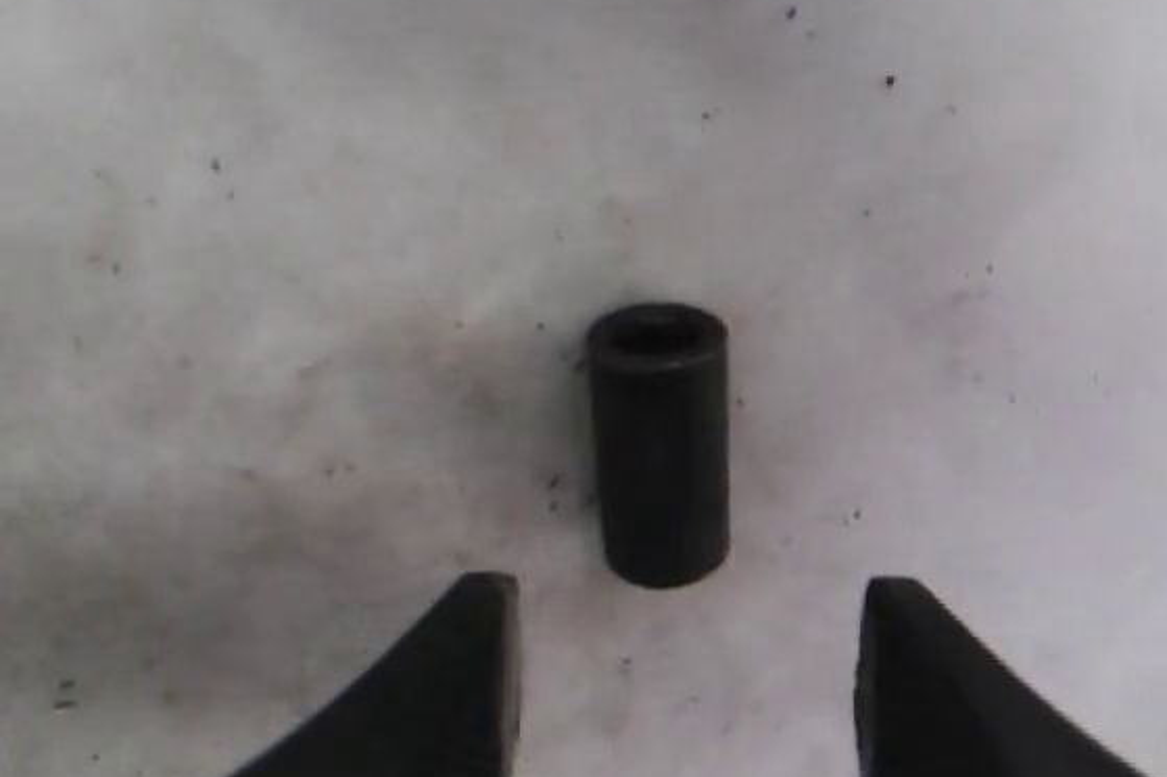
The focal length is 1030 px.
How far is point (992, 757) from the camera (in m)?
0.085
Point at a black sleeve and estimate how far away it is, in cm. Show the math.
Location: (658, 445)
Opposite edges: (655, 303), (658, 587)
Size in pixels = √((658 - 655)² + (587 - 303)²) = 284 px
Real size ≈ 4.0 cm
Distance from the camera = focal length × real size / size in pixels = 1030 × 4.0 / 284 = 14.5 cm
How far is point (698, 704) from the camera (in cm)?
17.3
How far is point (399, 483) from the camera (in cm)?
13.2
